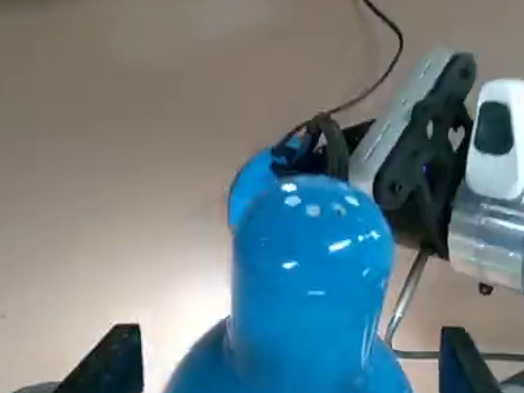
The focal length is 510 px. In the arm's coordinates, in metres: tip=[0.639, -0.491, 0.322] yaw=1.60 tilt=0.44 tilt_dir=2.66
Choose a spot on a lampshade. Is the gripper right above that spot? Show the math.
Lampshade: pixel (298, 371)
Going straight down, the gripper lands at: (294, 333)
Gap right in the picture ≈ -0.004 m
Gap up in the picture ≈ -0.007 m
Picture right, in the arm's axes = (cos(yaw), sin(yaw)) = (cos(1.60), sin(1.60)) = (-0.029, 1.000)
Picture up, in the arm's axes = (-sin(yaw), cos(yaw)) = (-1.000, -0.029)
Move = gap right * picture right + gap up * picture up = -0.004 * (-0.029, 1.000) + (-0.007) * (-1.000, -0.029) = (0.007, -0.004) m
New position = tip + move = (0.639, -0.491) + (0.007, -0.004) = (0.646, -0.495) m
Distance to move = sqrt(0.007^2 + (-0.004)^2) = 0.008 m
Lined up (within 0.02 m)? 0.008 < 0.02, so yes
